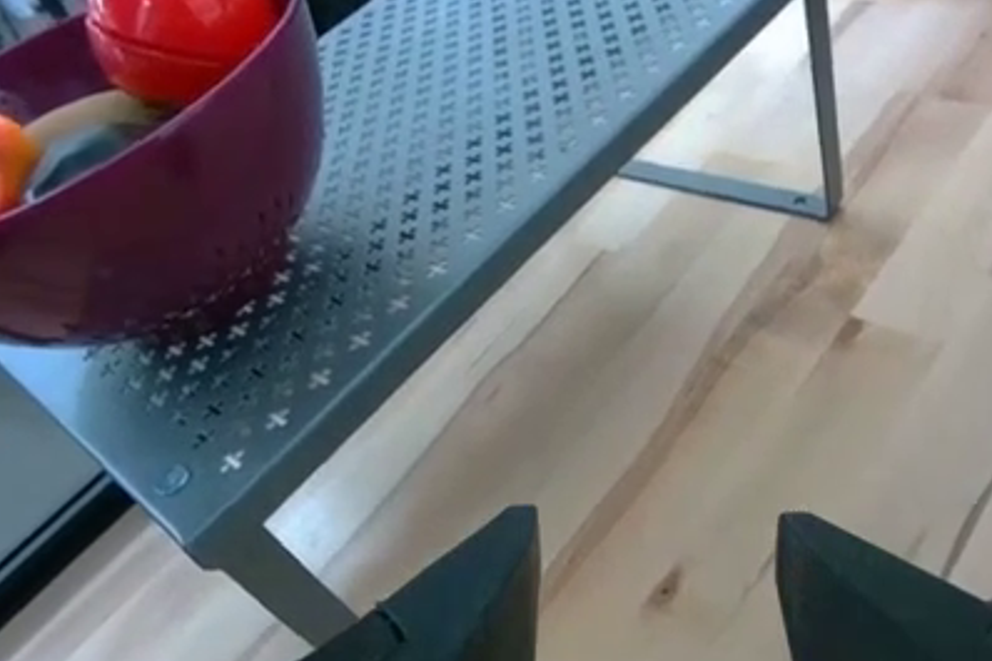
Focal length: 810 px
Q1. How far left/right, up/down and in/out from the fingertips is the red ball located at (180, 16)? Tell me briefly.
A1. About 12.8 centimetres left, 8.1 centimetres up and 15.8 centimetres forward.

